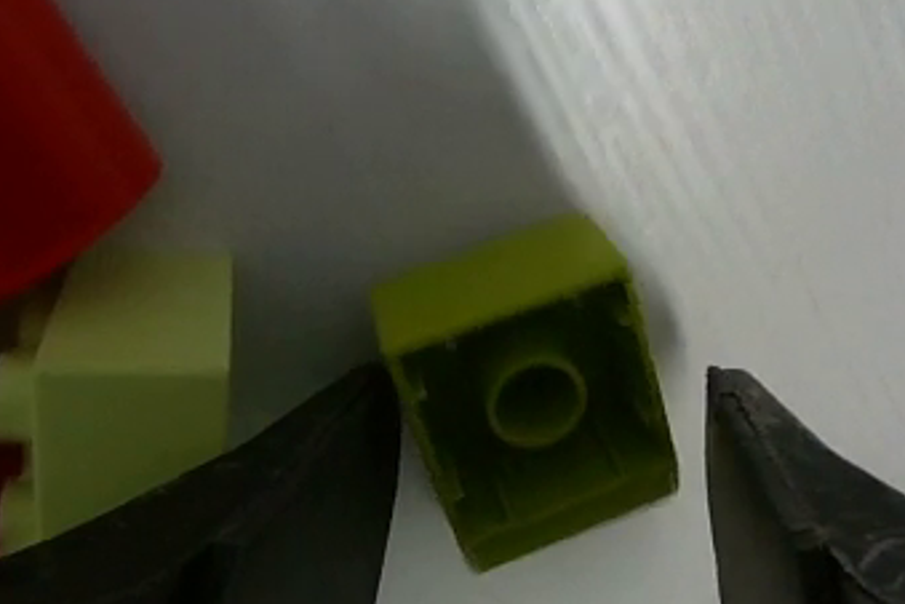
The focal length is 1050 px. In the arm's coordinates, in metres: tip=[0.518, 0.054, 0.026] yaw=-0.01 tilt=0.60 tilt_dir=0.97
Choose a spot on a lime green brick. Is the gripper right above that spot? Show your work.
Lime green brick: pixel (529, 402)
Spot straight below the gripper: (548, 389)
Offset right in the picture ≈ -0.004 m
Offset up in the picture ≈ 0.001 m
Picture right, in the arm's axes = (cos(yaw), sin(yaw)) = (cos(-0.01), sin(-0.01)) = (1.000, -0.010)
Picture up, in the arm's axes = (-sin(yaw), cos(yaw)) = (0.010, 1.000)
Move = offset right × picture right + offset up × picture up = -0.004 × (1.000, -0.010) + 0.001 × (0.010, 1.000) = (-0.004, 0.001) m
New position = tip + move = (0.518, 0.054) + (-0.004, 0.001) = (0.514, 0.055) m
Distance to move = √((-0.004)² + 0.001²) = 0.004 m
Lined up (within 0.02 m)? 0.004 < 0.02, so yes
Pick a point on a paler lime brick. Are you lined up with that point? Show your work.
Paler lime brick: pixel (126, 383)
Spot straight below the gripper: (548, 389)
Offset right in the picture ≈ -0.052 m
Offset up in the picture ≈ 0.020 m
Picture right, in the arm's axes = (cos(yaw), sin(yaw)) = (cos(-0.01), sin(-0.01)) = (1.000, -0.010)
Picture up, in the arm's axes = (-sin(yaw), cos(yaw)) = (0.010, 1.000)
Move = offset right × picture right + offset up × picture up = -0.052 × (1.000, -0.010) + 0.020 × (0.010, 1.000) = (-0.052, 0.021) m
New position = tip + move = (0.518, 0.054) + (-0.052, 0.021) = (0.466, 0.075) m
Distance to move = √((-0.052)² + 0.021²) = 0.056 m
Lined up (within 0.02 m)? 0.056 ≥ 0.02, so no
